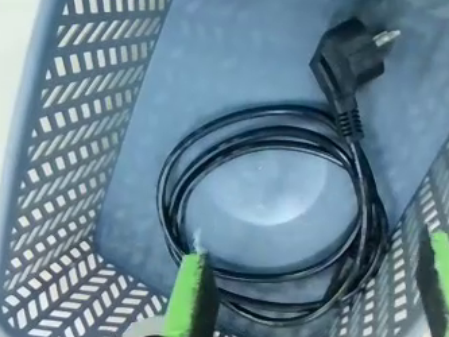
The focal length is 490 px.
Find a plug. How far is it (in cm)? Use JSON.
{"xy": [349, 55], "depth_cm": 25.7}
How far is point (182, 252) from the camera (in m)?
0.351
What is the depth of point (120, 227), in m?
0.387
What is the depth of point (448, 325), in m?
0.092
